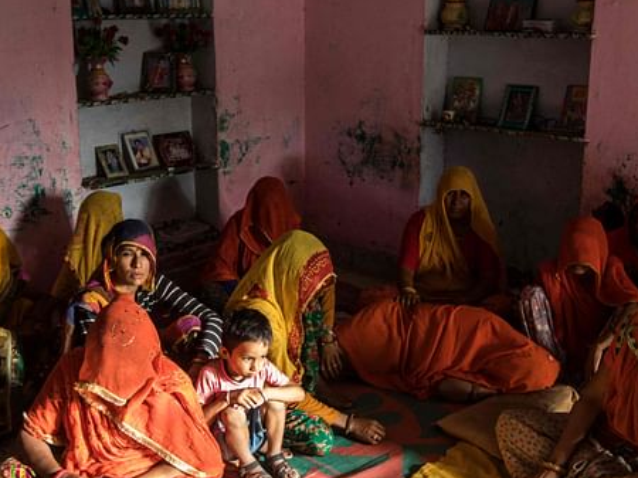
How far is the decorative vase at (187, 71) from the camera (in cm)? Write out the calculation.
Opposite edges: (186, 53), (186, 92)
Actual size ~ 27.4 cm
Size in pixels = 92 - 53 = 39 px
Focal length ~ 860 px
Distance = focal length * actual size / size in pixels = 860 * 27.4 / 39 = 604.2 cm
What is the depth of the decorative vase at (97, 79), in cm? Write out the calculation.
Opposite edges: (96, 61), (101, 101)
Actual size ~ 25.9 cm
Size in pixels = sqrt((101 - 96)**2 + (101 - 61)**2) = 40 px
Distance = focal length * actual size / size in pixels = 860 * 25.9 / 40 = 556.9 cm
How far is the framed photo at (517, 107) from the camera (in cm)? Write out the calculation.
Opposite edges: (522, 84), (514, 130)
Actual size ~ 30.8 cm
Size in pixels = sqrt((522 - 514)**2 + (130 - 84)**2) = 47 px
Distance = focal length * actual size / size in pixels = 860 * 30.8 / 47 = 563.6 cm
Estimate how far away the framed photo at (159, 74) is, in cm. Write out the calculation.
Opposite edges: (157, 49), (157, 93)
Actual size ~ 31.2 cm
Size in pixels = 93 - 49 = 44 px
Distance = focal length * actual size / size in pixels = 860 * 31.2 / 44 = 609.8 cm
